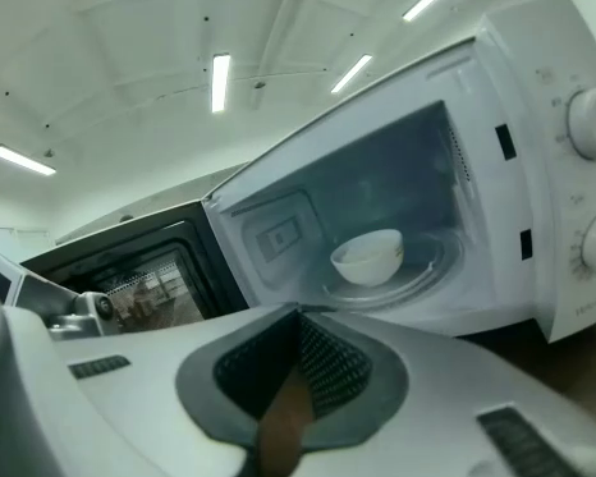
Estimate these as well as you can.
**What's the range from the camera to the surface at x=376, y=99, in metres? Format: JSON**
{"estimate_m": 0.111}

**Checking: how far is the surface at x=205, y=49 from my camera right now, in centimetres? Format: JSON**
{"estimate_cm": 188.3}

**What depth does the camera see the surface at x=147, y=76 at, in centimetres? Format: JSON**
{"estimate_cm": 186.9}

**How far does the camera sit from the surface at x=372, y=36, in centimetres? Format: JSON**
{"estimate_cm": 227.0}

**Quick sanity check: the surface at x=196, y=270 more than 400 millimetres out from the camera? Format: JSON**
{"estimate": false}

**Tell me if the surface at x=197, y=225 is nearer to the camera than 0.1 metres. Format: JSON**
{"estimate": false}

